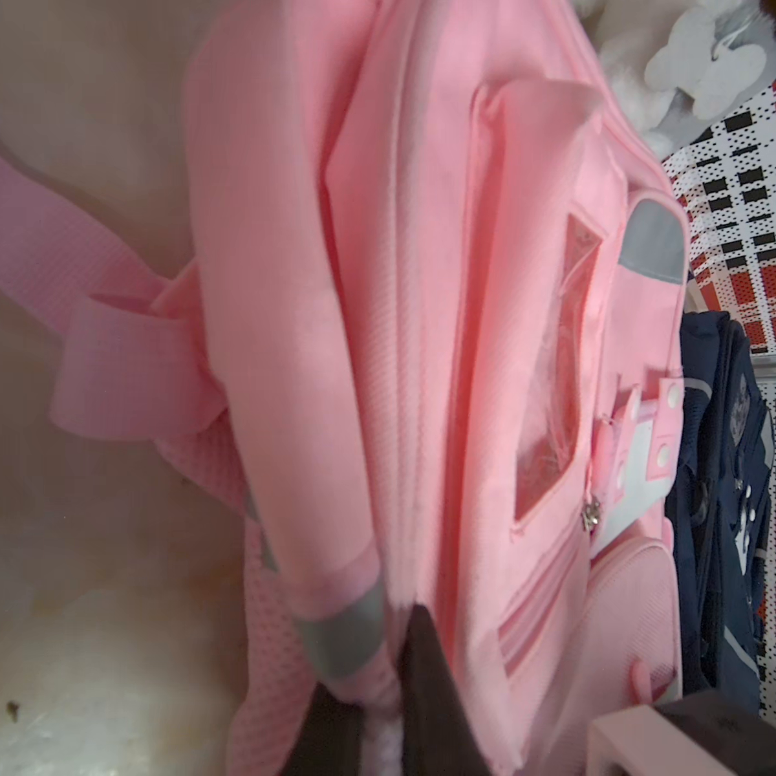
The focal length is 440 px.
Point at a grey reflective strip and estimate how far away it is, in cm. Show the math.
Pixel: (343, 639)
Edge pixels: (306, 654), (383, 617)
Size in the image = sqrt((383 - 306)^2 + (654 - 617)^2) = 85 px
True size: about 1.3 cm
Depth = focal length * true size / size in the image = 440 * 1.3 / 85 = 6.7 cm
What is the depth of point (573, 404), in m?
0.166
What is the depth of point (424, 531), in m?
0.091
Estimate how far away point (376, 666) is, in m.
0.069
